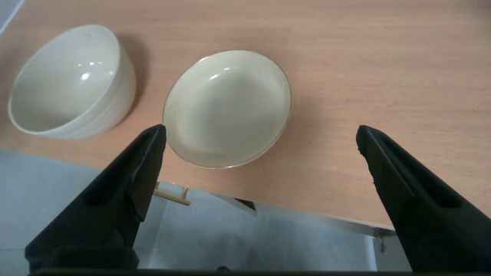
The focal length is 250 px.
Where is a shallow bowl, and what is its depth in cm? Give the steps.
Pixel: (229, 107)
Edge pixels: (163, 109), (290, 109)
Size in the image = 290 - 163 = 127 px
Physical size ~ 13.3 cm
Distance = focal length * physical size / size in the image = 250 * 13.3 / 127 = 26.2 cm
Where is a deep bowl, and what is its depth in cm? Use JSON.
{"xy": [73, 80], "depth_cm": 32.5}
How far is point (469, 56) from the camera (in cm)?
24.4
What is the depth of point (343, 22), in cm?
29.6
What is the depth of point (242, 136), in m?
0.254
